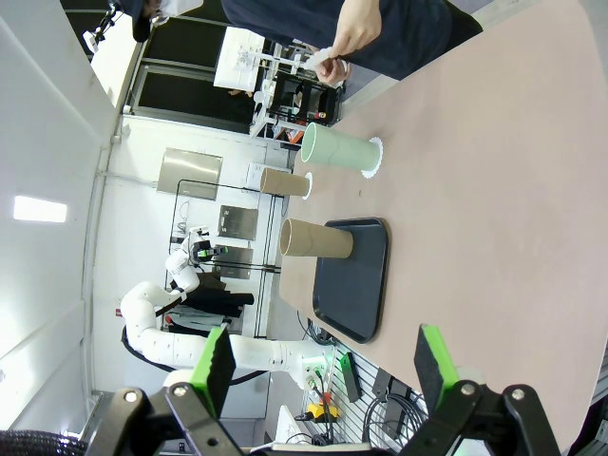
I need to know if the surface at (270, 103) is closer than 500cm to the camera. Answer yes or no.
yes

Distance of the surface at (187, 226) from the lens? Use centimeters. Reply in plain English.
The surface at (187, 226) sits 438.3cm from the camera.

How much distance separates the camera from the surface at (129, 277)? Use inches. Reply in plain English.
Relative to the camera, the surface at (129, 277) sits at a depth of 163.9in.

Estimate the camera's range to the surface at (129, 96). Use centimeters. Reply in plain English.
The surface at (129, 96) lies at roughly 413.1cm from the camera.

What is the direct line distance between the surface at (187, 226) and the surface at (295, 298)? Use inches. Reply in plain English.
From the surface at (187, 226) to the surface at (295, 298) it is 142.2in.

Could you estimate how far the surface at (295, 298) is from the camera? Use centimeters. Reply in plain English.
The surface at (295, 298) appears at a camera distance of 114.0cm.

